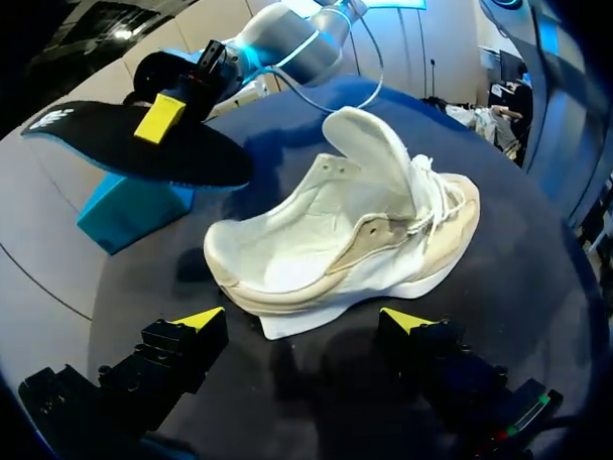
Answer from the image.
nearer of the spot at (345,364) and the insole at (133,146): the insole at (133,146)
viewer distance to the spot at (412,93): 1.760 metres
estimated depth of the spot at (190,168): 0.116 metres
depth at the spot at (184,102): 0.153 metres
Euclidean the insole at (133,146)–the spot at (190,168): 0.045 metres
